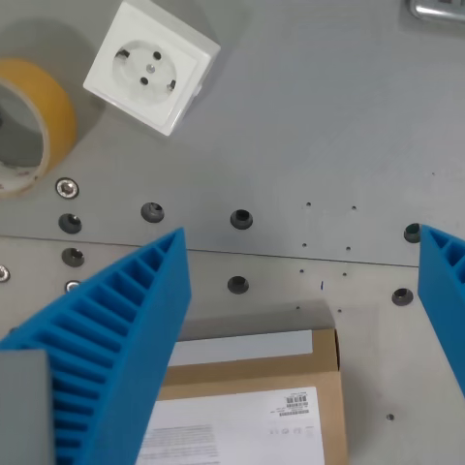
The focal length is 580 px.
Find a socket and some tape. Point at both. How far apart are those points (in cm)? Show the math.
Socket: pixel (153, 62), depth ≈ 38.5 cm
Tape: pixel (23, 149), depth ≈ 44.2 cm
Difference across the image ≈ 12.1 cm
Depth difference = 44.2 − 38.5 = 5.7 cm
Distance = √(difference across the image² + depth difference²) = √(12.1² + 5.7²) = 13.4 cm
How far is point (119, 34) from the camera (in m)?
0.363
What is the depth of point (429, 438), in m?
0.569
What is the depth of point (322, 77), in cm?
42.1
